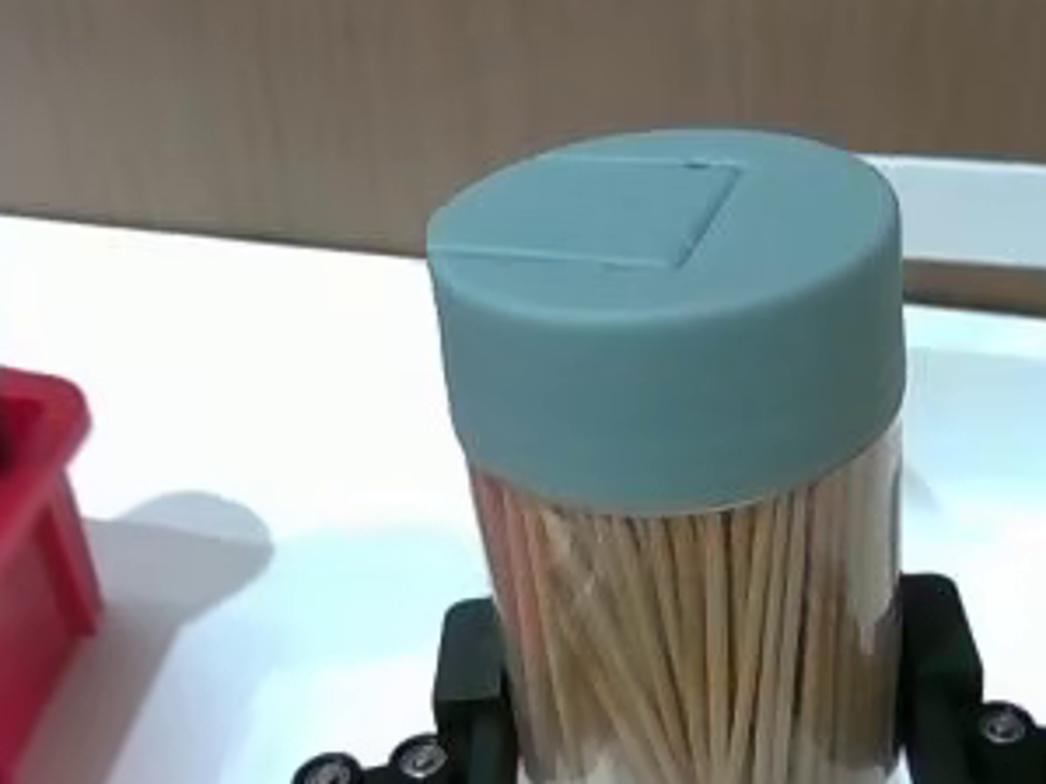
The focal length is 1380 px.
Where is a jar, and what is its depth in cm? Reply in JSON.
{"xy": [666, 302], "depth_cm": 11.2}
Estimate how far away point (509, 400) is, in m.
0.117
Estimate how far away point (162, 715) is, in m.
0.352
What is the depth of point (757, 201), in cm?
12.9
